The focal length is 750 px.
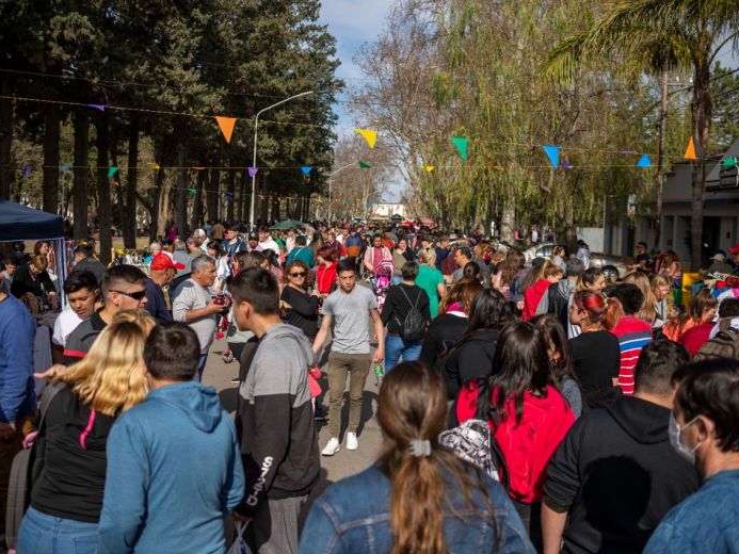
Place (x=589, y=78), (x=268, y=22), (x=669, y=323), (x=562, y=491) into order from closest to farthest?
1. (x=562, y=491)
2. (x=669, y=323)
3. (x=589, y=78)
4. (x=268, y=22)

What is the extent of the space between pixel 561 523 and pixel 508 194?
23.8m

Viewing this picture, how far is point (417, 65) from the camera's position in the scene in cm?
3795

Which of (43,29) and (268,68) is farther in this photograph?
(268,68)

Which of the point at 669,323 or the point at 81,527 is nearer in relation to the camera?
the point at 81,527

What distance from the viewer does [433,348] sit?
5.68 metres

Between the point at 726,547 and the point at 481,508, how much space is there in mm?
626

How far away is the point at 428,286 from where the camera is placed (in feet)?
33.8

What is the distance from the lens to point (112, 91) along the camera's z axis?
2411cm

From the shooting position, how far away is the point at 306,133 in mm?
47517

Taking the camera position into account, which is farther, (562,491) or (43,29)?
(43,29)

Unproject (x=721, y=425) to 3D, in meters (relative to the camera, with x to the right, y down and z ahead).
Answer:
(0.97, 0.41, 2.07)

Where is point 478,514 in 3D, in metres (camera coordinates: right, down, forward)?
(0.30, 0.66, 2.07)

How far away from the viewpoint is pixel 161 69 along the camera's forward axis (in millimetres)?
25834

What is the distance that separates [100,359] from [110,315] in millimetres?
1460

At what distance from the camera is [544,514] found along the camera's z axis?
3202 millimetres

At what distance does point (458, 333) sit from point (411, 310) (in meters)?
1.99

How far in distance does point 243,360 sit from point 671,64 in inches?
622

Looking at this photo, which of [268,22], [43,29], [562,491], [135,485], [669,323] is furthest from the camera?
[268,22]

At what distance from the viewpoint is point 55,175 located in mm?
25150

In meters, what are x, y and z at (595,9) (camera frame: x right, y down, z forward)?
(7.31, -8.67, 24.14)

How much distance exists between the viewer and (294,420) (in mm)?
3417

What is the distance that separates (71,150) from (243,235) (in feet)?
135
